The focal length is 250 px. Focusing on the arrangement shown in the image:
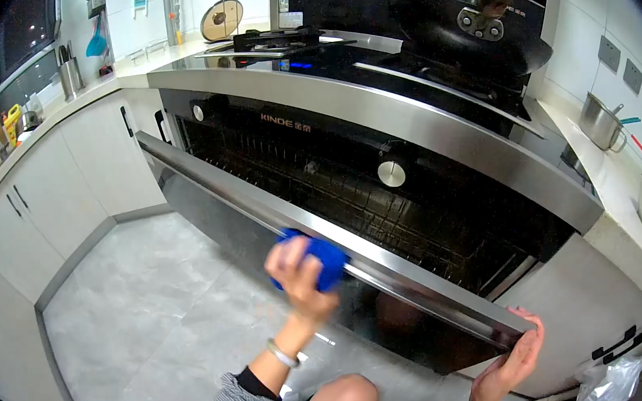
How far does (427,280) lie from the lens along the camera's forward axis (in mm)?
240

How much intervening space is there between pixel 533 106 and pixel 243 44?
0.744 m

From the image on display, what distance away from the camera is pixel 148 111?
72.4 centimetres

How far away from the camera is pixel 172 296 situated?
797mm

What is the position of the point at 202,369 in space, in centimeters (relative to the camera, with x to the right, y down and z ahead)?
(-43.9, 60.2, 66.8)

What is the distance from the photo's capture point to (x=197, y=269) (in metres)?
0.926

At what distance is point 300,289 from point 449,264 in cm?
39.6

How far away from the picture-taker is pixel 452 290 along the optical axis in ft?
0.754

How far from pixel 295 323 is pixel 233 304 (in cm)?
65.3

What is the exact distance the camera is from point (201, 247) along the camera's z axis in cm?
100.2

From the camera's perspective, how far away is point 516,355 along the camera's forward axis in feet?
0.560

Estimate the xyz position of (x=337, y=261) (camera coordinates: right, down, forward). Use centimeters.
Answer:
(2.0, 7.4, 29.5)

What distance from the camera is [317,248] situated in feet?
0.968

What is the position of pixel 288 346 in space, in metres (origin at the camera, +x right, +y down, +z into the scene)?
(-0.051, 0.217, 0.323)

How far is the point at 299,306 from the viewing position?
0.987 feet

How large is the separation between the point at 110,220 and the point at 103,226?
84 mm
